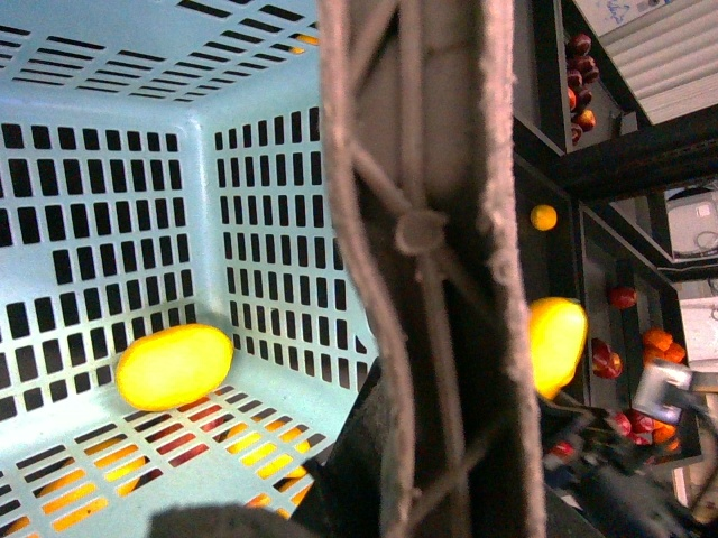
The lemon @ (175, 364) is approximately 53 millimetres in width.
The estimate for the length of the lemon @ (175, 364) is 79 millimetres.
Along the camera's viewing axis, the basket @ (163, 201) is 320 millimetres out.
